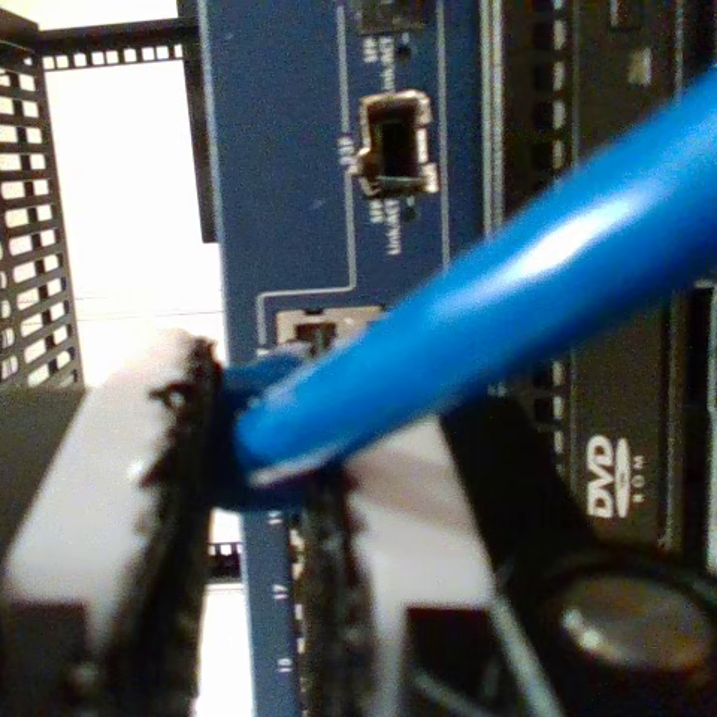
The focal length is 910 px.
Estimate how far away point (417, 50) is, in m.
0.143
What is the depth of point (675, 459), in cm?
14.4
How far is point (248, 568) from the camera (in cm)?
16.3
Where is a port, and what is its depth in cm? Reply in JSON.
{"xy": [396, 168], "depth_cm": 14.7}
